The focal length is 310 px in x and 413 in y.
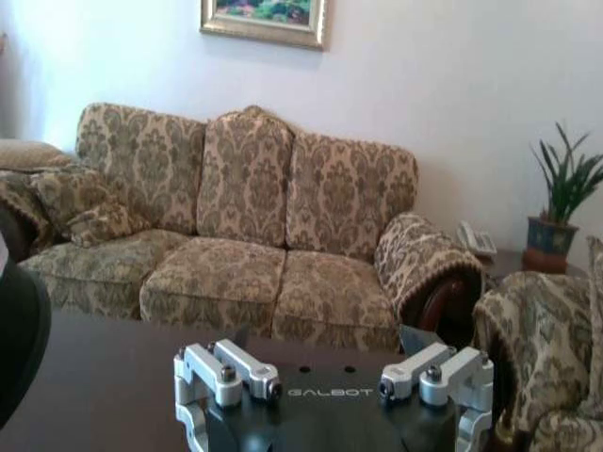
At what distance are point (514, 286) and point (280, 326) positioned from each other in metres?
0.856

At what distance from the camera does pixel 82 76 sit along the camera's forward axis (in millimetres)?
2041

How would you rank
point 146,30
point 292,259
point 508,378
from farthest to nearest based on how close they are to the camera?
point 146,30
point 292,259
point 508,378

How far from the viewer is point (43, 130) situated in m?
2.106

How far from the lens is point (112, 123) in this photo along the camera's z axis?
1.793 m

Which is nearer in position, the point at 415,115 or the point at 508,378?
the point at 508,378

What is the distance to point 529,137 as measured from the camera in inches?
80.31

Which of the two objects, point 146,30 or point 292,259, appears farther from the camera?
point 146,30

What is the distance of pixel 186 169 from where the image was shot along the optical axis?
1.816 m

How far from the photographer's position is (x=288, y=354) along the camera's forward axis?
82.8cm

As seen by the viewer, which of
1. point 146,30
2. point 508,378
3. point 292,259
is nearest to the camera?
point 508,378

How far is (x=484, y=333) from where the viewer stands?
117.7cm

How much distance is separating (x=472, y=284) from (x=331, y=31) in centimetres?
143.4

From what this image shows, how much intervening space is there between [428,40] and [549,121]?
91.7cm

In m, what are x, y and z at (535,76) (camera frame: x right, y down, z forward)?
(1.500, -0.749, 1.980)

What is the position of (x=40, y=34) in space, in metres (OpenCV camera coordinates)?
(-1.735, -0.965, 2.006)

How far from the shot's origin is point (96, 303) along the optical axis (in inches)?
49.24

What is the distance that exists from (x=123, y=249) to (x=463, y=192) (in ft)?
6.776

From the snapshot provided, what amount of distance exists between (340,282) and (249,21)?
140.2 centimetres

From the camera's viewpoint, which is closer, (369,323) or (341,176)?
(369,323)

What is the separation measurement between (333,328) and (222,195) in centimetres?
94.7

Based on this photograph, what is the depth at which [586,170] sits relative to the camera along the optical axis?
5.902 ft

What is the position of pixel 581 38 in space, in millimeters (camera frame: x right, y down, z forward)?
(1753, -912, 1939)
